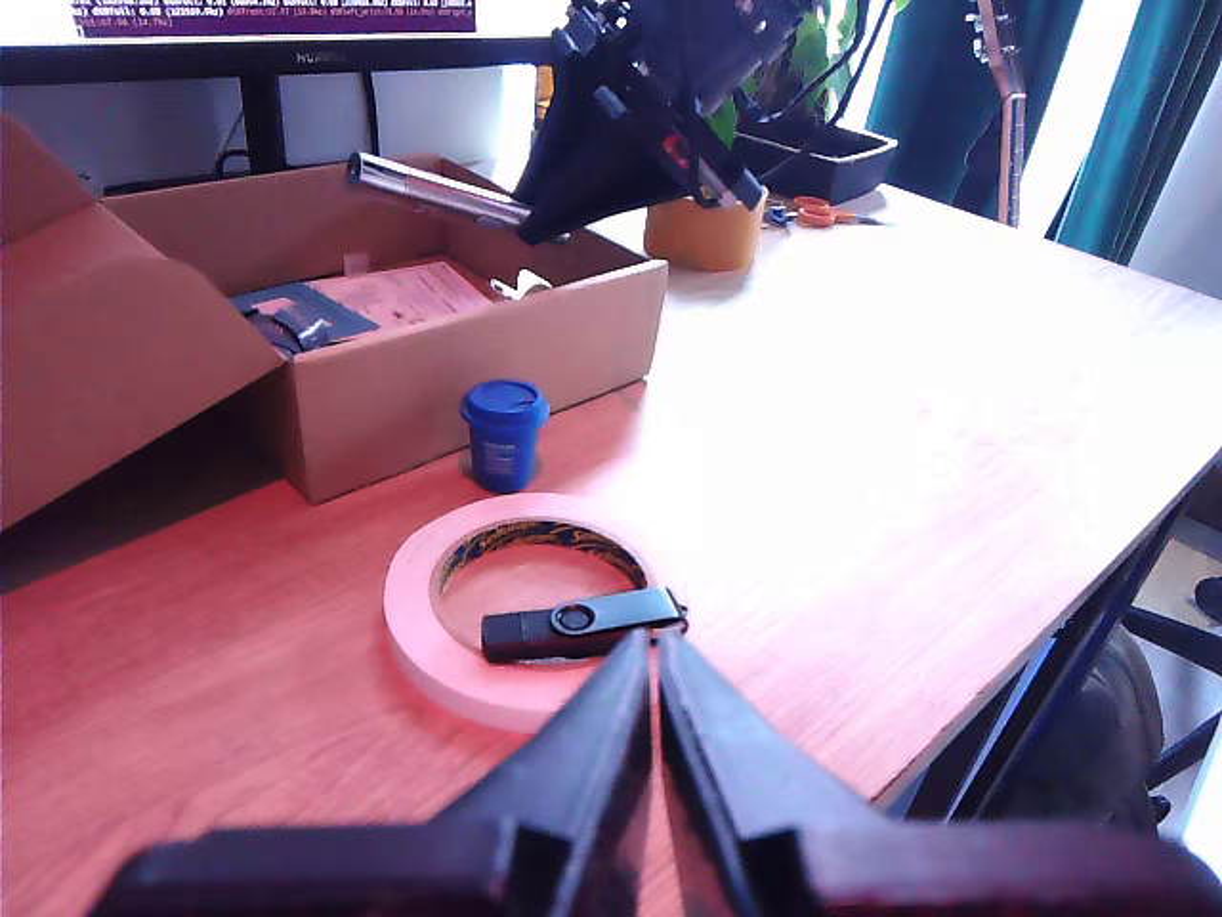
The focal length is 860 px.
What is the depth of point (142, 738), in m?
0.26
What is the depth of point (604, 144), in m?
0.38
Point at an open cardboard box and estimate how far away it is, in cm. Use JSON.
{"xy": [476, 356], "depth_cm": 37.6}
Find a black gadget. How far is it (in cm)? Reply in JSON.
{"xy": [579, 619], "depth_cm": 29.1}
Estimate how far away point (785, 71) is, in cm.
78.0
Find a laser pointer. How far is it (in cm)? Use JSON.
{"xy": [432, 186], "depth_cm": 38.4}
